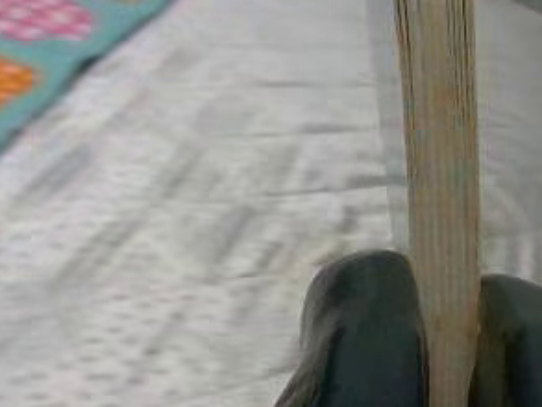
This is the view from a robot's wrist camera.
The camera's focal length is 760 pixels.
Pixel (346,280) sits 83 millimetres from the camera.
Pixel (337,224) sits 667 millimetres from the camera.
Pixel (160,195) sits 639 millimetres from the camera.
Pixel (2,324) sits 498 millimetres from the camera.
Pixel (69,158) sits 649 millimetres from the camera.
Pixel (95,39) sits 811 millimetres from the camera.
